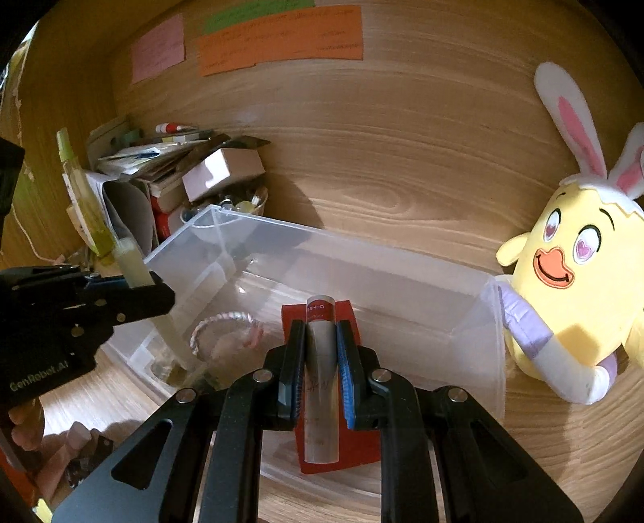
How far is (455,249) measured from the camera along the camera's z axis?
26.2 cm

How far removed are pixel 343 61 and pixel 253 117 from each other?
0.415 feet

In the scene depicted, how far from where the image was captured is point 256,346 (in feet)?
0.650

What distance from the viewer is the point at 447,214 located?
9.55 inches

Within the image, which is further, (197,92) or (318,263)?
(197,92)

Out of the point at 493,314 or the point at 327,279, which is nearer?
the point at 493,314

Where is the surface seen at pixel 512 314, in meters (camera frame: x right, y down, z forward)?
(0.138, 0.034, 0.134)

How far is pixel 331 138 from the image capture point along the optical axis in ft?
0.791

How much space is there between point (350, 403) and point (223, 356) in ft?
0.501

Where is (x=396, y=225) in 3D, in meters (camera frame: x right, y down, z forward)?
(0.092, -0.048, 0.278)

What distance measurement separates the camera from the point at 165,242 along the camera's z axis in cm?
18.0

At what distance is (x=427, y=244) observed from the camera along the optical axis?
10.81 inches

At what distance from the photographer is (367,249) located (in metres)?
0.180

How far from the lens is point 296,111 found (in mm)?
233

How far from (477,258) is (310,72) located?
282mm

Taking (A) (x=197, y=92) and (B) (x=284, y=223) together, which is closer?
(B) (x=284, y=223)

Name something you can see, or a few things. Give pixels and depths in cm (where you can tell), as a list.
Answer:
- red packet (358,454): 12.0 cm
- braided cord (232,315)

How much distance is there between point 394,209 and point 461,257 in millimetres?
102
